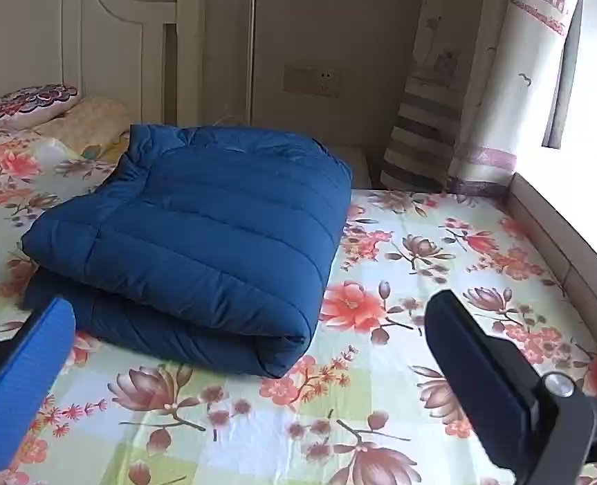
- How much more distant from the viewpoint is the point at 253,93 than the point at 258,295? No need to be exact. Tell me briefly.
- About 97 cm further away.
- Which would the camera see as farther away: the point at 7,32 or the point at 163,315? Answer in a sentence.
- The point at 7,32 lies farther out.
- Please tell me the depth of the point at 245,336 as seen from the camera. No need to be exact. Tell me briefly.
- Approximately 30 cm.
- For this image, determine the depth of the point at 587,109. No need to be exact. Tell me briefly.
- Maybe 75 cm.
- Let me know the depth of the point at 508,159. No need to be exact. Answer in a sentence.
- That's 60 cm.
